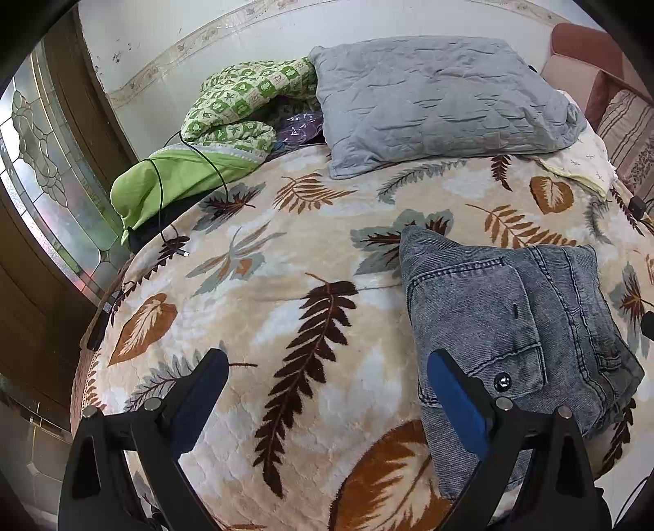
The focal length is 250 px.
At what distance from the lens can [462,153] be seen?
1.350 feet

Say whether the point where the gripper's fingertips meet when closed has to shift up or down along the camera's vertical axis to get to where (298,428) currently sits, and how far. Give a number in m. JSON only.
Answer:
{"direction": "down", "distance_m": 0.090}

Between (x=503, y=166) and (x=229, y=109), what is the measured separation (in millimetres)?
616

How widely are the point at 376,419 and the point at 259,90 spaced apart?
0.66m

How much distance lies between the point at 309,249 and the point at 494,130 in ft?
1.45

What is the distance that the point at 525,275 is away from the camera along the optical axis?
16.1cm

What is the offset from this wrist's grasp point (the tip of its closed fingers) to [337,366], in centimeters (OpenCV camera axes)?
(1.0, 4.3, 8.9)

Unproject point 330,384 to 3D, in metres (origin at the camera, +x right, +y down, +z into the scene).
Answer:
(0.004, 0.091, 0.209)

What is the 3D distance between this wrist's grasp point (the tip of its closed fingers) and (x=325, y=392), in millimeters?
97

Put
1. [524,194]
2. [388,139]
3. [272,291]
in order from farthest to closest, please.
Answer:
[388,139], [524,194], [272,291]

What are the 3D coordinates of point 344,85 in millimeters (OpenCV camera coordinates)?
(40, -430, 426)

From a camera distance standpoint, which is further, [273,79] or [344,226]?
[273,79]

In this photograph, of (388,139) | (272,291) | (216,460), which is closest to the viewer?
(216,460)

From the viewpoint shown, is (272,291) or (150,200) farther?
(150,200)

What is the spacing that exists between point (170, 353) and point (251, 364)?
129 mm

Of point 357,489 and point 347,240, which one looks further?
point 347,240

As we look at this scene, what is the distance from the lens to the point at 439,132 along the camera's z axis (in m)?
0.38

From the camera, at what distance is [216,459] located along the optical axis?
177mm

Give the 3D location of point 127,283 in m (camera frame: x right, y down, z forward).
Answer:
(-0.410, 0.005, 0.399)

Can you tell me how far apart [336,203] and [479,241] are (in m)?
0.23

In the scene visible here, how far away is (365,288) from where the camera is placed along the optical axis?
10.74 inches

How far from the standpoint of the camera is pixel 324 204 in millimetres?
411

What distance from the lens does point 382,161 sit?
0.45m

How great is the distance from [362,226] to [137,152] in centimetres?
111.1

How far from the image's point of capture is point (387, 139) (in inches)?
16.29

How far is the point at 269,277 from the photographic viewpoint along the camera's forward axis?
306mm

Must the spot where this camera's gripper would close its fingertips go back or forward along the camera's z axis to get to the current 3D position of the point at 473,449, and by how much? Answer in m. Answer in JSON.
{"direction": "back", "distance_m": 0.071}
